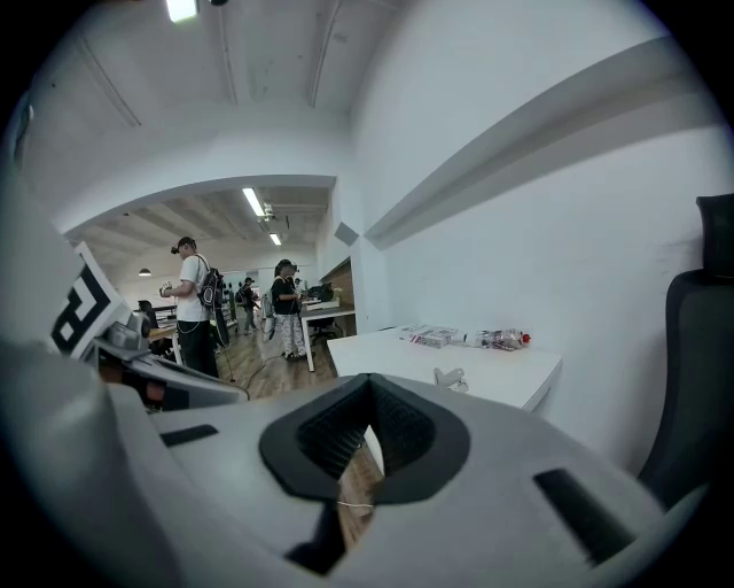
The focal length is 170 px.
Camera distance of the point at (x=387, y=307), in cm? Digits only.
155.2
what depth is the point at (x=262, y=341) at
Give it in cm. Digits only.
358.1
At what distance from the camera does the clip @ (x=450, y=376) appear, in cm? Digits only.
41.6
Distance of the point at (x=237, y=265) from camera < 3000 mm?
No
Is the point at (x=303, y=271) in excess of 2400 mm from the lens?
Yes
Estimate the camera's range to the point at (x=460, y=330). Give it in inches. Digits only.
28.7
